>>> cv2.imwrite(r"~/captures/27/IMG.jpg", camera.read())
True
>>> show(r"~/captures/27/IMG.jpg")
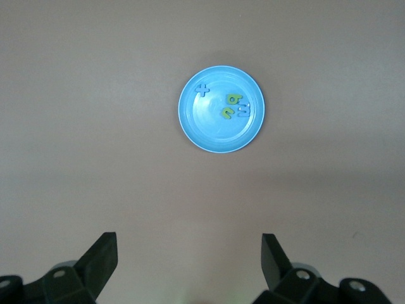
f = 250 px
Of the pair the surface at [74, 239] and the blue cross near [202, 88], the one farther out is the surface at [74, 239].
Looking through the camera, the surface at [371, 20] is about 21 in away.
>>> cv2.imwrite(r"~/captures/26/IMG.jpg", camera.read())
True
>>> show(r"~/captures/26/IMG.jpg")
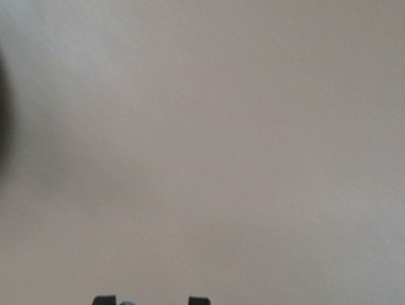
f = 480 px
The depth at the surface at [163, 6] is 12 in.
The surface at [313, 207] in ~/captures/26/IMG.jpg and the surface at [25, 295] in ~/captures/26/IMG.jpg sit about 8 in from each other.
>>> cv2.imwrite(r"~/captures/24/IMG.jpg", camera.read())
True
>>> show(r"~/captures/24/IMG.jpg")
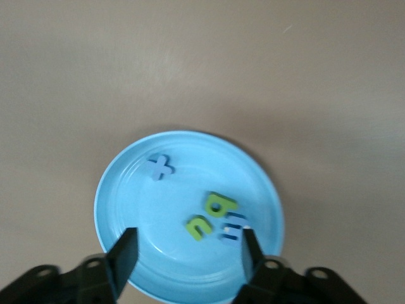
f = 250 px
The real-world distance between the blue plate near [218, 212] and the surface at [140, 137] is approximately 5 in.
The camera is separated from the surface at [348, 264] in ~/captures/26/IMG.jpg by 12 in.
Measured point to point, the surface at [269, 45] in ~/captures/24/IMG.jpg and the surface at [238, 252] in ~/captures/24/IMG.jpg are 9 in apart.
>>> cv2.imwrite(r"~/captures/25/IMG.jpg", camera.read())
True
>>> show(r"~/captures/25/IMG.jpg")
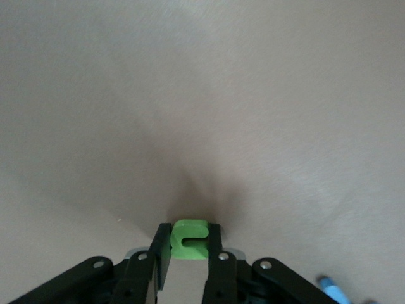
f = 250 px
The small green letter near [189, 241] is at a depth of 6 in.
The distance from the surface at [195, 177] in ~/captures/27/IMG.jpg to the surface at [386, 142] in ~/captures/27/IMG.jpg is 18 in.
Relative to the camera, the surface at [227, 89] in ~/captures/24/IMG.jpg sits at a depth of 10 in.
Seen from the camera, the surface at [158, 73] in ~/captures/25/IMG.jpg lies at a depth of 6 in.
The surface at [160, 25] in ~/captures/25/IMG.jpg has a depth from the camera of 6 in.
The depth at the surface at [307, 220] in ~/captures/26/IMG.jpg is 12 in.
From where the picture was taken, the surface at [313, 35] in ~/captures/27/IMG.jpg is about 21 in away.
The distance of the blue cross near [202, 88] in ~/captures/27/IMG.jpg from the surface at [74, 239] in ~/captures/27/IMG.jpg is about 21 in.
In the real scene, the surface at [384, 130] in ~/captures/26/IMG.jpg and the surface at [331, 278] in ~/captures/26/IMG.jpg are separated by 4 in, point to point.
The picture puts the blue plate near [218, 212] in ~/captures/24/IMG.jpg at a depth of 10 in.
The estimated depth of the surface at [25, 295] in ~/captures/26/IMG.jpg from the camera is 12 in.
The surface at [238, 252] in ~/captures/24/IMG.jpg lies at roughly 11 in from the camera.
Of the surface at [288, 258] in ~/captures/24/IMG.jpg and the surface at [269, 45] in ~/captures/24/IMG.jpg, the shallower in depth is the surface at [269, 45] in ~/captures/24/IMG.jpg.
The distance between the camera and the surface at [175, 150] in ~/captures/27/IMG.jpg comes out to 24 in.
